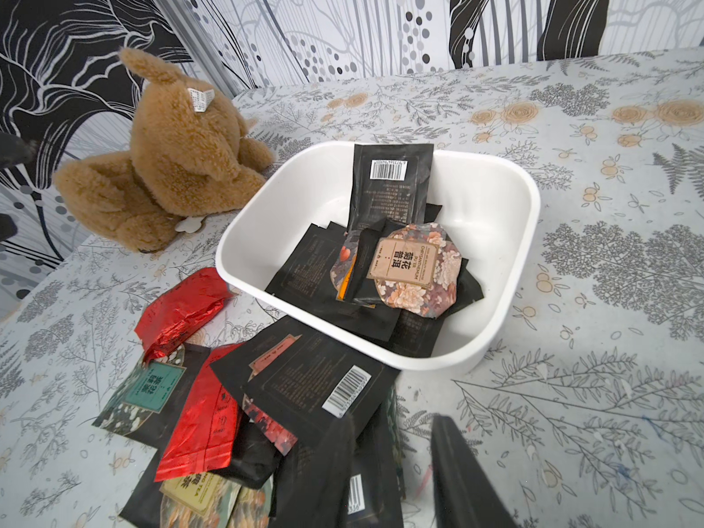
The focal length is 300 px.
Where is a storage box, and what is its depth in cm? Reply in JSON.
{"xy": [485, 193], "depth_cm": 24.4}
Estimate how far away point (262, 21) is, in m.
0.54
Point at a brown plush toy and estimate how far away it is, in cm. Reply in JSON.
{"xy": [188, 169], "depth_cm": 34.3}
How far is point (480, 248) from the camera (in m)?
0.26
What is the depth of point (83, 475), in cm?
24.6
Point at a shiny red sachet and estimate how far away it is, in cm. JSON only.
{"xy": [186, 306], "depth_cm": 28.7}
